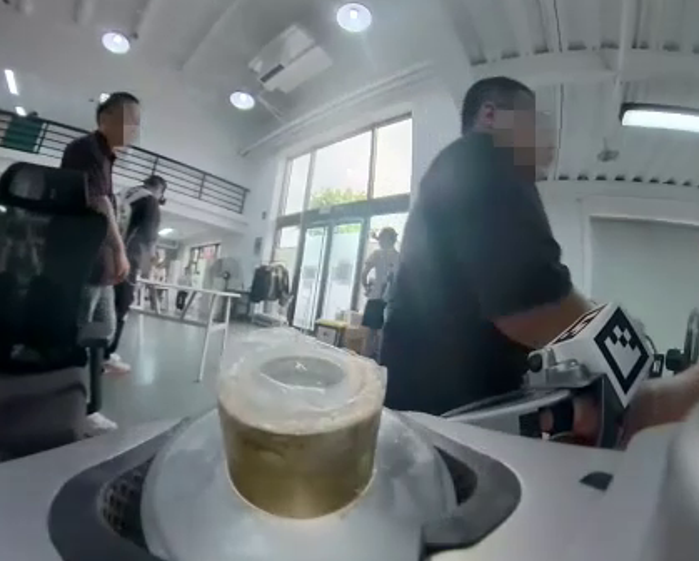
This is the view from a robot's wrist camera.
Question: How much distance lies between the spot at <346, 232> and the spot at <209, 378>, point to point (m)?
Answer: About 3.61 m

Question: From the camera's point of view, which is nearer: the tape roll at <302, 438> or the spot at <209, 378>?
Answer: The tape roll at <302, 438>

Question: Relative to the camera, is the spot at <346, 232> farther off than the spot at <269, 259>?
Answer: No

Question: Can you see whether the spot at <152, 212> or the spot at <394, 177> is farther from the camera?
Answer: The spot at <394, 177>

